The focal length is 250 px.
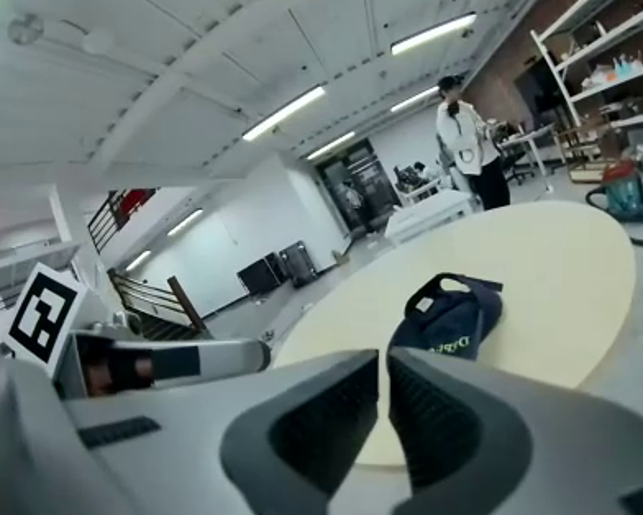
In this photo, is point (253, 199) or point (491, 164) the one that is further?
point (253, 199)

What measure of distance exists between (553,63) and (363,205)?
416.6 centimetres

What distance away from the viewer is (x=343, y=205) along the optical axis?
17.472 feet

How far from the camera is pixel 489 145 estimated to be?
1.73 m

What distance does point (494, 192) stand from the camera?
1830 millimetres

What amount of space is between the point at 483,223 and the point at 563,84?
2.95 metres

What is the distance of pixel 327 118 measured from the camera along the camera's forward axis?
4598 millimetres

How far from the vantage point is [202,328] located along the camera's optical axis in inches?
200.40

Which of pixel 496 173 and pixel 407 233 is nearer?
pixel 407 233

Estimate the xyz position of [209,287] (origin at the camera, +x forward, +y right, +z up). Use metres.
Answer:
(5.827, -2.625, -0.727)

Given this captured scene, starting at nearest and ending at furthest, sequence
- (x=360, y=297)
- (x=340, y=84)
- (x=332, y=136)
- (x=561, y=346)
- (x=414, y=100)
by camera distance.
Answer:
(x=561, y=346)
(x=360, y=297)
(x=340, y=84)
(x=414, y=100)
(x=332, y=136)

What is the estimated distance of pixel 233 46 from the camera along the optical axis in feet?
6.07

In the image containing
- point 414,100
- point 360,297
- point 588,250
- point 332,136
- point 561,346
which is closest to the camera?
point 561,346

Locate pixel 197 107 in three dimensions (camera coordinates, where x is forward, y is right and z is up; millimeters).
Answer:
(2526, -1504, 1655)

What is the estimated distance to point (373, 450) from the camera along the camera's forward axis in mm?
285

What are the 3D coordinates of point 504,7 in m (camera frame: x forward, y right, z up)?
(2.016, 2.624, 3.909)

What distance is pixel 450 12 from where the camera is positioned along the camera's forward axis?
2127 mm

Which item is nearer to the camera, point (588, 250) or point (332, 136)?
point (588, 250)

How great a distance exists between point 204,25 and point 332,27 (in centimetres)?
135.3

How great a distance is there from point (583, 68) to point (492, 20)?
6.301 ft

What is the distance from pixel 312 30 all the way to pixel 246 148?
2528 millimetres

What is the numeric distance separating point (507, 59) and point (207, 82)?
4880mm

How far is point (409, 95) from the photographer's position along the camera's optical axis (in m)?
4.38
